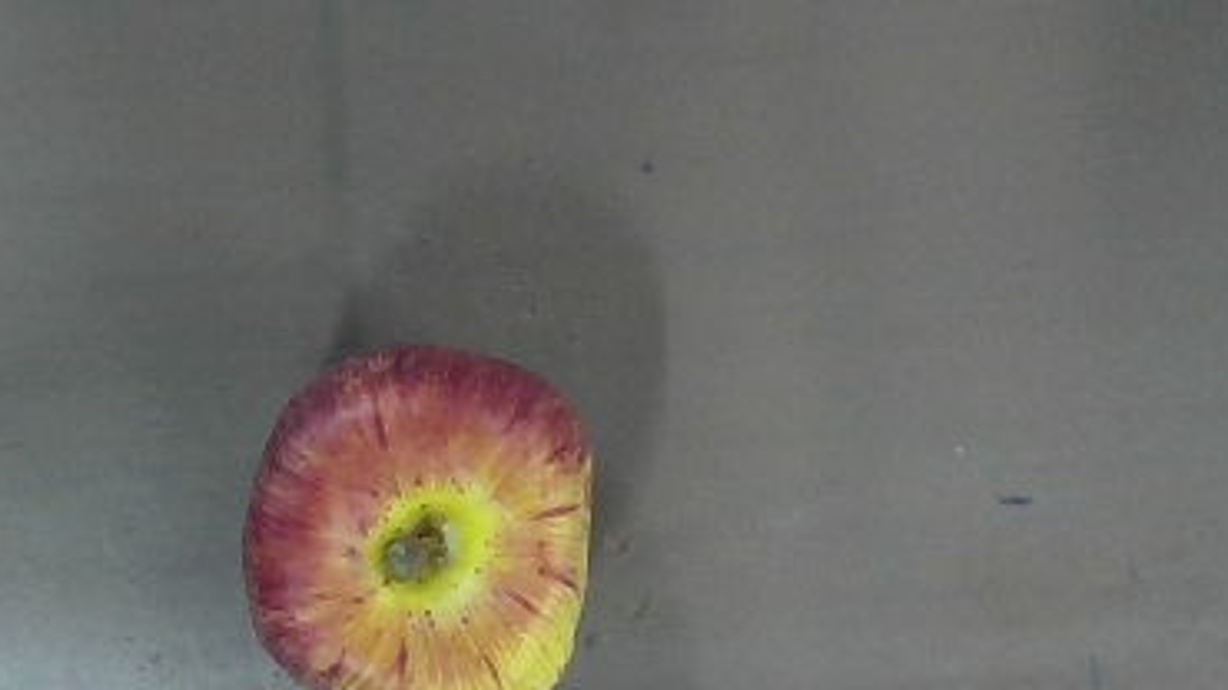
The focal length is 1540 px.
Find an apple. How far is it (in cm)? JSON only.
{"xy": [413, 552], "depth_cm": 26.2}
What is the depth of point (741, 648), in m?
0.325
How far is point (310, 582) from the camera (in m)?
0.260
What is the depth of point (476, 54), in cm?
31.3
